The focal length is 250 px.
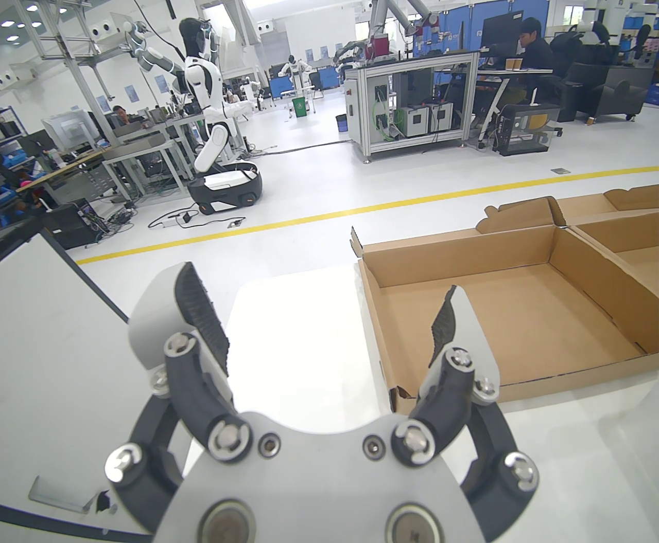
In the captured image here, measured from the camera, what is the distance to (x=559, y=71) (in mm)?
2282

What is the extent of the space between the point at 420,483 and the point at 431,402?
2.1 cm

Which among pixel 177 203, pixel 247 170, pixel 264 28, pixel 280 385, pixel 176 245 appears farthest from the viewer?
pixel 264 28

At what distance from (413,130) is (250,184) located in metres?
1.867

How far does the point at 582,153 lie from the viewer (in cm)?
218.1

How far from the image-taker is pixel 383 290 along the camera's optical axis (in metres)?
0.411

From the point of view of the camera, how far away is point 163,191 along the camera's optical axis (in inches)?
132.29

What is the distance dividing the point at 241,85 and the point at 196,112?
4502 millimetres

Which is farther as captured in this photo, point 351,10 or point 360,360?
point 351,10

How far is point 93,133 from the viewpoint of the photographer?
9.868 ft

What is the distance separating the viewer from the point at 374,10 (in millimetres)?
2419

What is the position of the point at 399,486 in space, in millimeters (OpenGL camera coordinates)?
(18, -49, -54)

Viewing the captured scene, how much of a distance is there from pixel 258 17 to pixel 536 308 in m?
7.852

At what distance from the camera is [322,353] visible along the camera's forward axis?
1.154 ft

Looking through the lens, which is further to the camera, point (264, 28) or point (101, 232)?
point (264, 28)

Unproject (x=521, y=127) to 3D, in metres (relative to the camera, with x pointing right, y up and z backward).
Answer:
(1.971, 1.455, -2.280)

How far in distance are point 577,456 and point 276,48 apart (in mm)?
7845

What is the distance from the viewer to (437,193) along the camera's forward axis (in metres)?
2.052

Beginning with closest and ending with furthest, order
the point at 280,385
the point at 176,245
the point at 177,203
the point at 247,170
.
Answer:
the point at 280,385 → the point at 176,245 → the point at 247,170 → the point at 177,203

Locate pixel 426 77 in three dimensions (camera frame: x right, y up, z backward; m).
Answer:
(1.230, 2.330, -2.778)

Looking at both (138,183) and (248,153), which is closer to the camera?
(138,183)

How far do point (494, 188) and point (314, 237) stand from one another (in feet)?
4.960

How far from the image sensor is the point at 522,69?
7.160 ft
